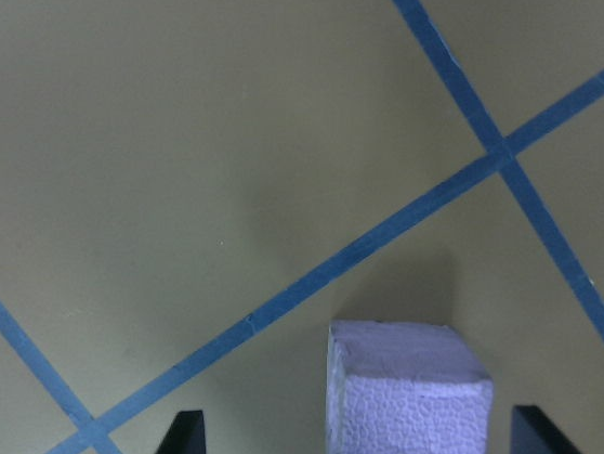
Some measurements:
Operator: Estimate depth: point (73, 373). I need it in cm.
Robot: Roughly 24.8 centimetres from the viewpoint.
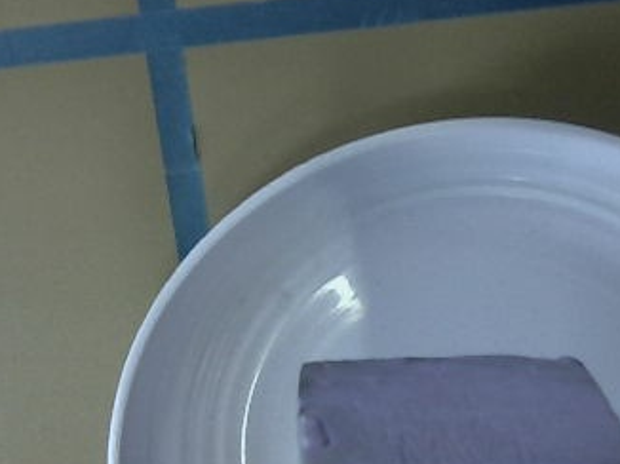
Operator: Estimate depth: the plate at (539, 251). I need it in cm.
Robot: Roughly 22.9 centimetres from the viewpoint.
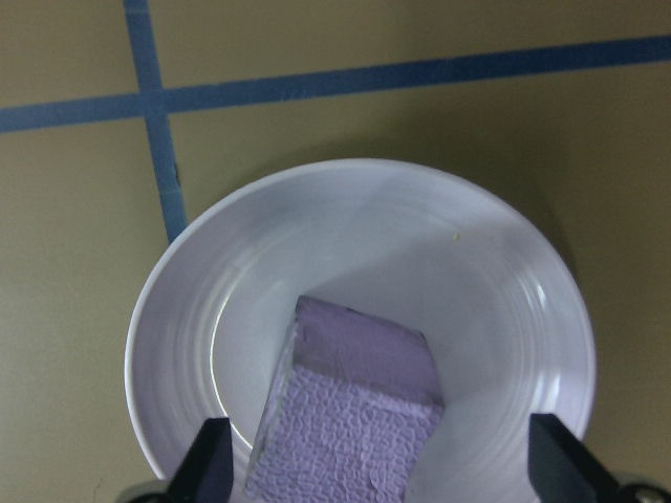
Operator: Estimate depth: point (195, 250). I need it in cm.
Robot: Roughly 19.4 centimetres from the viewpoint.
